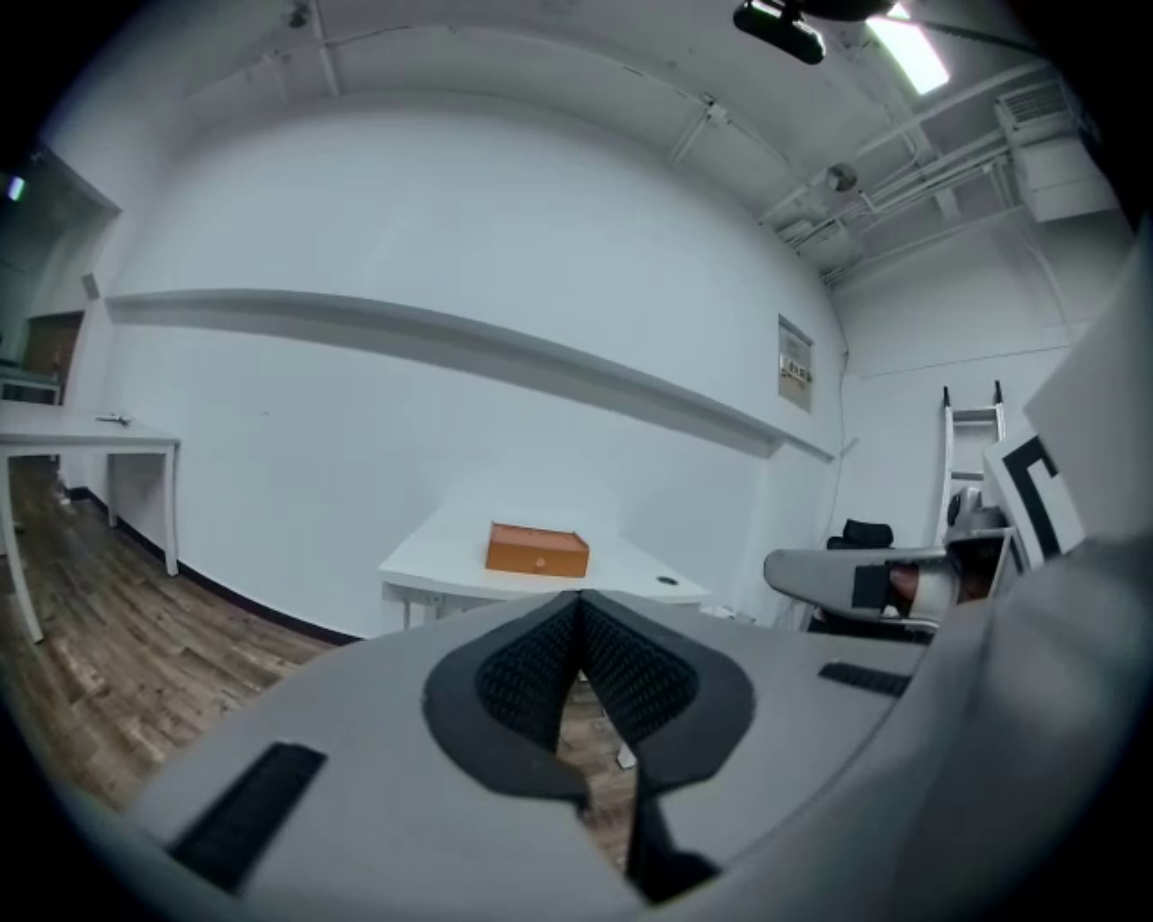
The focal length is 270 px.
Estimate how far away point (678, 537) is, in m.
1.373
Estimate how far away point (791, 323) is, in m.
1.469
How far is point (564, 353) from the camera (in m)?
1.104
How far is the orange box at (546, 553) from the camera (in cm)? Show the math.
True size: about 23.6 cm
Edges: (489, 546), (587, 558)
Apparent size = sqrt((587 - 489)^2 + (558 - 546)^2) = 99 px
Distance = focal length * true size / apparent size = 270 * 23.6 / 99 = 64.4 cm
